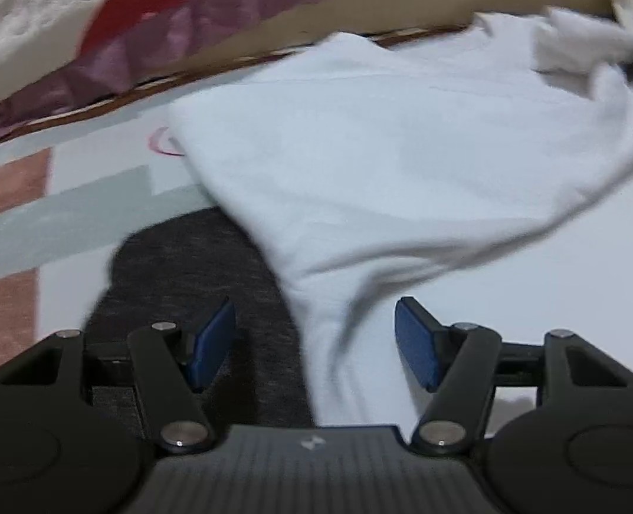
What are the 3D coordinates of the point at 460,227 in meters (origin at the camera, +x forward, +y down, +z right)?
(0.185, -0.012, 0.063)

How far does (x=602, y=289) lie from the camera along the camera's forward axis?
175mm

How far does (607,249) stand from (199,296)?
0.660ft

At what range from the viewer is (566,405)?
65mm

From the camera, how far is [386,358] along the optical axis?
0.163 metres

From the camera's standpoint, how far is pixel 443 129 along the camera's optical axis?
0.239 metres

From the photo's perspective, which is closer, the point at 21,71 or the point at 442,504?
the point at 442,504

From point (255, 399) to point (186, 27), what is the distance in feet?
0.965

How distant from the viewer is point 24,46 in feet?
0.855

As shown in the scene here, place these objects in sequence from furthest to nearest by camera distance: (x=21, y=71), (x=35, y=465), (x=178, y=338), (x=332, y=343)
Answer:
1. (x=21, y=71)
2. (x=332, y=343)
3. (x=178, y=338)
4. (x=35, y=465)

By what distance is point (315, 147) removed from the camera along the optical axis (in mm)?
226

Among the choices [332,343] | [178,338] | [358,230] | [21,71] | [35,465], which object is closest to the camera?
[35,465]

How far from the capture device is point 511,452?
0.188 feet

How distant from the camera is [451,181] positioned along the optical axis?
0.216 meters

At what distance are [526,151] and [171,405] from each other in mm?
229

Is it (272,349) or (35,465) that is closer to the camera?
(35,465)

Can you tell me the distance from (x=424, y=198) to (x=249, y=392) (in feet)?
0.396

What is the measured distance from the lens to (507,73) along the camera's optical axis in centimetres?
29.5

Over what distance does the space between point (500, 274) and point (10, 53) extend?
371 millimetres

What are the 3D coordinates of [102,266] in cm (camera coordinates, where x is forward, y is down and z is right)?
(20.2, 0.7, -10.7)

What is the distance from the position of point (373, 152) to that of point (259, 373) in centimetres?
12.9

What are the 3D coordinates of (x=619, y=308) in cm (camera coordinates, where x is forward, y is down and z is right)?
(16.7, 2.8, 13.8)

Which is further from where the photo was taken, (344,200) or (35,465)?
(344,200)
